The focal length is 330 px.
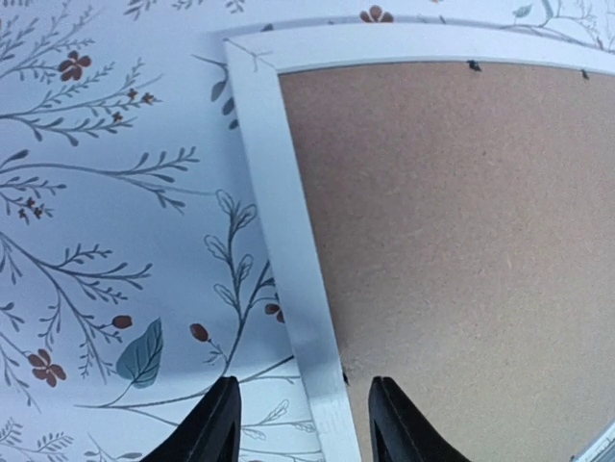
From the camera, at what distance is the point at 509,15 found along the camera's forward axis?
13.3 cm

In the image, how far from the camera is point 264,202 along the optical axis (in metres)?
0.110

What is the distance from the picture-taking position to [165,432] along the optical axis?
0.113m

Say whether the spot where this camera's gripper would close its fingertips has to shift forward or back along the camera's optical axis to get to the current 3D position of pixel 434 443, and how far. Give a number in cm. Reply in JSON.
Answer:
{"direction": "back", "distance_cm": 3.7}

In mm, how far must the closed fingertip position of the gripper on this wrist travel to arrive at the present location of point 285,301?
33

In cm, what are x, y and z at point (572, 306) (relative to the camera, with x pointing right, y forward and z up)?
(15.7, 14.4, -4.7)

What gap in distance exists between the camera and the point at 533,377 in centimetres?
14.2

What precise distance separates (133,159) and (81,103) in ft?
0.110

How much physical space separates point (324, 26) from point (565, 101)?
0.478ft

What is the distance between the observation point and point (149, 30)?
0.102 m

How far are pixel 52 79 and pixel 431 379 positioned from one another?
0.207m

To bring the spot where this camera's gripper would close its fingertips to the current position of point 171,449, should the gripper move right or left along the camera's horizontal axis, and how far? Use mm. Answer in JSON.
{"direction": "left", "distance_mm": 28}

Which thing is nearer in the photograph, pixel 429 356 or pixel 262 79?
pixel 262 79

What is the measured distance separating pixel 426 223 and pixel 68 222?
0.138 m

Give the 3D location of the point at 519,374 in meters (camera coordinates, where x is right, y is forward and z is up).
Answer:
(0.117, 0.140, -0.081)

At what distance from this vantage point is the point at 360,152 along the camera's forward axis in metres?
0.114

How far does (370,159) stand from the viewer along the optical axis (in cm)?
11.5

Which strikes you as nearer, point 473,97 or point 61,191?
point 61,191

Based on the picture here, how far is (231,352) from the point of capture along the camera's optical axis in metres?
0.117

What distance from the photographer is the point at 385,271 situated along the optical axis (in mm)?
120

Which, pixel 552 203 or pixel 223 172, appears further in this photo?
pixel 552 203

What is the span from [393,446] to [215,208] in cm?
9.3

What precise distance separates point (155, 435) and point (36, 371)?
61mm

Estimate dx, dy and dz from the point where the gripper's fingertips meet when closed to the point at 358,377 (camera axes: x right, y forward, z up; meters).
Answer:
(0.021, 0.026, -0.008)

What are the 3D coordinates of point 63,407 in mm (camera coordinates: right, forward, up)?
(-108, 104, -81)
